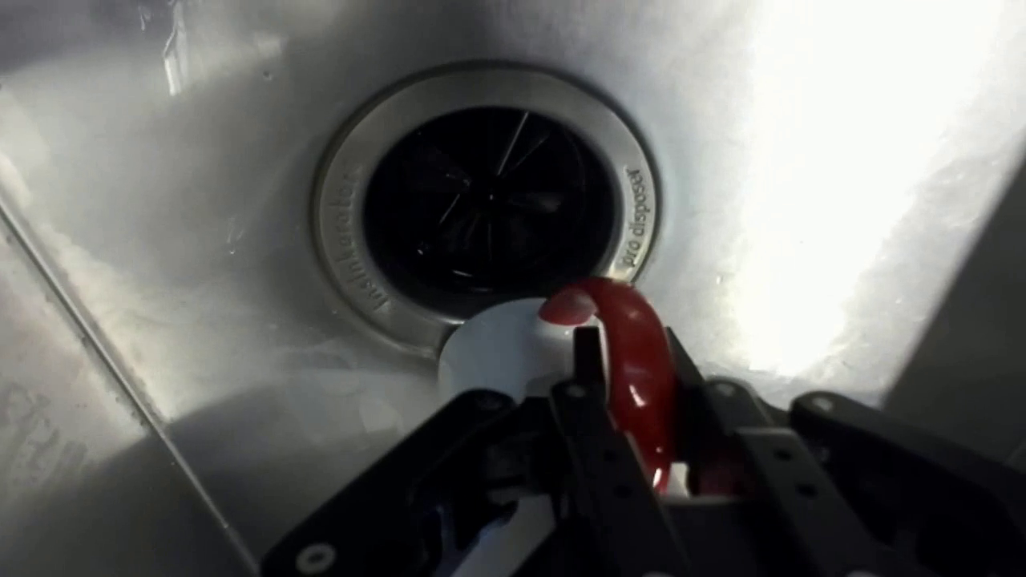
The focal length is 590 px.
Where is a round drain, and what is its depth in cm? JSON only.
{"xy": [486, 203], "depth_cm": 21.6}
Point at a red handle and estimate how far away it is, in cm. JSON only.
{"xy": [636, 387], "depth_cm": 13.9}
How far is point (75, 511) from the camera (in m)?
0.192
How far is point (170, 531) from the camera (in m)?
0.247
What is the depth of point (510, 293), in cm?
23.1
